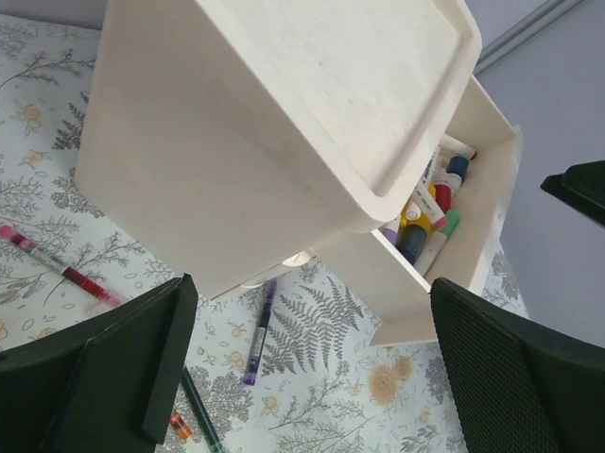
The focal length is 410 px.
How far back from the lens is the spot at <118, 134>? Its depth is about 11.1 in.
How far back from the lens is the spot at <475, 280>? Its depth is about 11.4 in.
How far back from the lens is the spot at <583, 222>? Its depth is about 26.8 in.
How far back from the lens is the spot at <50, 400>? Its depth is about 2.8 in.
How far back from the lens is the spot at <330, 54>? Its depth is about 10.2 in.
